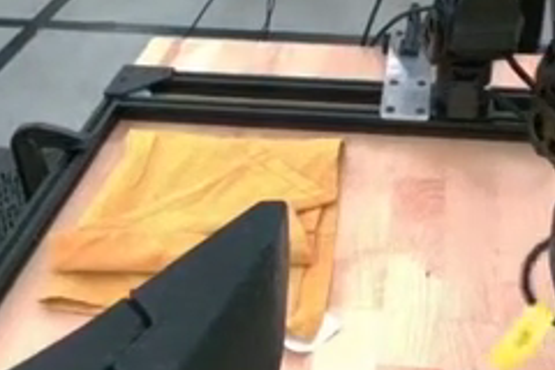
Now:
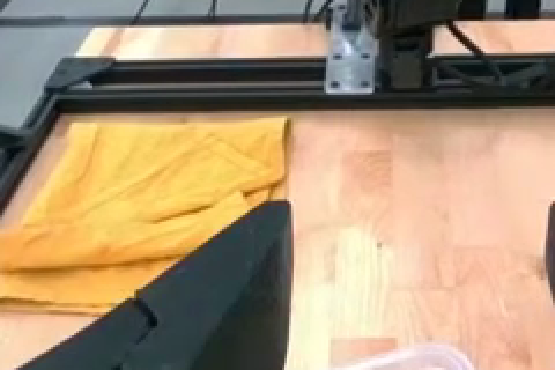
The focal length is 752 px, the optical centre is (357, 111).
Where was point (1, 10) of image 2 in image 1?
[55, 12]
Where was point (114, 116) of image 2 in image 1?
[171, 126]
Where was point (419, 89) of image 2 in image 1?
[475, 119]
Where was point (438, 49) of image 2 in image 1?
[495, 81]
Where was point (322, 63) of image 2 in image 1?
[378, 87]
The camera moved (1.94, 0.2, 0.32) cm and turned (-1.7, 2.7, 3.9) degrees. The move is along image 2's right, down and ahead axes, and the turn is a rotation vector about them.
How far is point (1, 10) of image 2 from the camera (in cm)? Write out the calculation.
Same point in image 1: (55, 12)
Lens distortion: small
Without the rotation = (55, 12) rotated by (1.7, -2.7, -3.9) degrees = (5, 9)
Disparity in x = 5 - 1 = 4 px, too small to triangulate
Depth ≈ 289.7 cm
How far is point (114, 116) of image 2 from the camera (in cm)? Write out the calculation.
Same point in image 1: (171, 126)
Lens distortion: small
Without the rotation = (171, 126) rotated by (1.7, -2.7, -3.9) degrees = (134, 118)
Disparity in x = 134 - 114 = 20 px
Pixels from centre = 134 - 357 = -223 px
Depth = (focal length * move right - pixels from centre * move ahead) / disparity = (752 * 1.94 - (-223) * 0.32) / 20 = (1458.88 - (-71.36)) / 20 = 1530.24 / 20 = 76.5 cm
